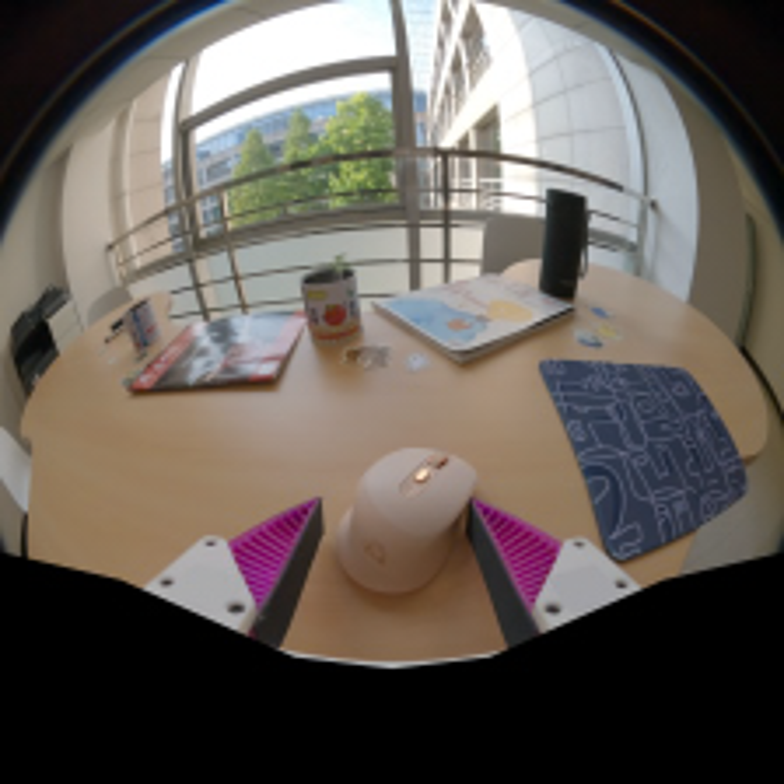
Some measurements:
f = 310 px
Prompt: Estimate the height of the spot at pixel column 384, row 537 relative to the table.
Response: 4.7cm

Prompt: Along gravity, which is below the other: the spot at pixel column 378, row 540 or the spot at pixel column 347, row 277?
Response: The spot at pixel column 378, row 540

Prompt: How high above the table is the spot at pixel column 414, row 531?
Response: 5.1cm

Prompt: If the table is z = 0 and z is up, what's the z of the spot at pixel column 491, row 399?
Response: 0.0cm

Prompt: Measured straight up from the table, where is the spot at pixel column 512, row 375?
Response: 0.0cm

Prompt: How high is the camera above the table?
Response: 19.6cm

